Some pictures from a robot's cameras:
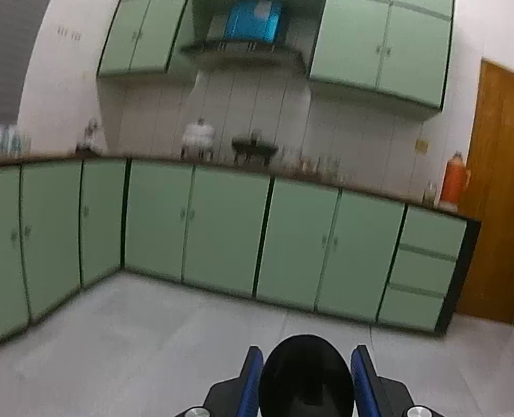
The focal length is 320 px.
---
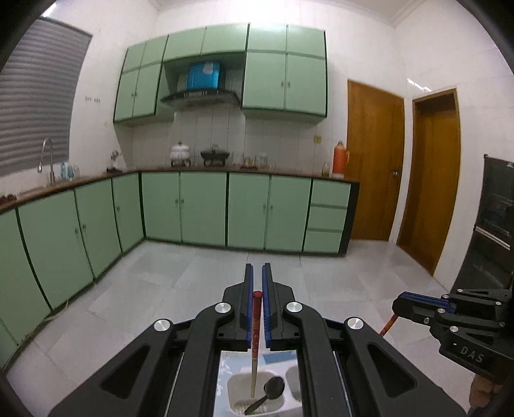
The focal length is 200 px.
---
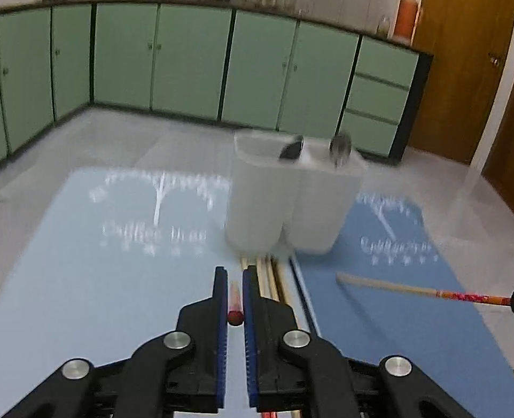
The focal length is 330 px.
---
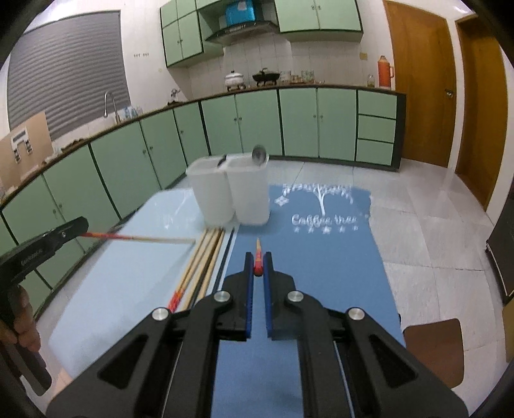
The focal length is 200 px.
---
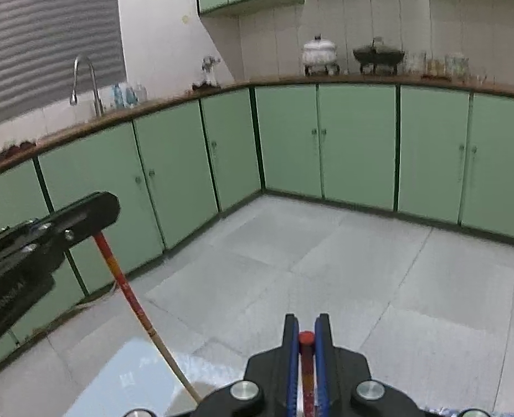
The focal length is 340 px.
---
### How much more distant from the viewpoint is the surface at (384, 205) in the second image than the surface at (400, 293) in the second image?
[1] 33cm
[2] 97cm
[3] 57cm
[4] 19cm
[2]

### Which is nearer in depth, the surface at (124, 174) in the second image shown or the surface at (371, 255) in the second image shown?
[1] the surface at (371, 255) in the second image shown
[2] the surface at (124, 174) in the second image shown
[2]

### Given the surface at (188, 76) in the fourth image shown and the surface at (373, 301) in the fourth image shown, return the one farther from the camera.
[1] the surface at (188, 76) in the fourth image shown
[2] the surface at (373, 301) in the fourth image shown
[1]

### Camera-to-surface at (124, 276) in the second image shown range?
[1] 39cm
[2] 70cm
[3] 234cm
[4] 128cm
[4]

